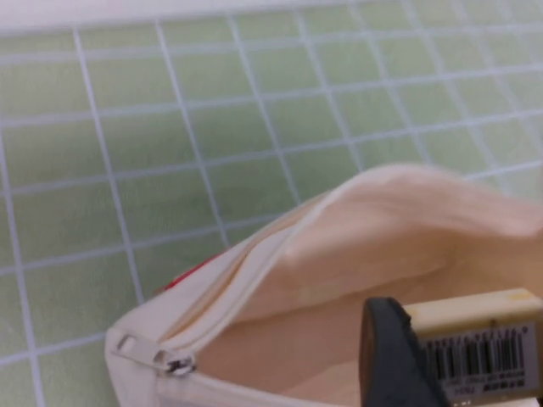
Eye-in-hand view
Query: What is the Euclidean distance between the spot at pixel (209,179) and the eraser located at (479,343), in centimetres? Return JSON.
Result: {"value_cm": 21.0}
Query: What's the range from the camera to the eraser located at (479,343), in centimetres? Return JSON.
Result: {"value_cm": 11.0}
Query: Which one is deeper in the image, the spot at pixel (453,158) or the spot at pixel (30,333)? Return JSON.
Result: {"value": "spot at pixel (453,158)"}
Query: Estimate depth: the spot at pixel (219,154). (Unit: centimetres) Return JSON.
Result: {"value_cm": 30.5}
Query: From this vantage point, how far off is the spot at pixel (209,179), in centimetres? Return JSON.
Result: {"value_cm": 29.8}
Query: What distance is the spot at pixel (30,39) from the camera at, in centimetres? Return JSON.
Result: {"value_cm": 30.7}
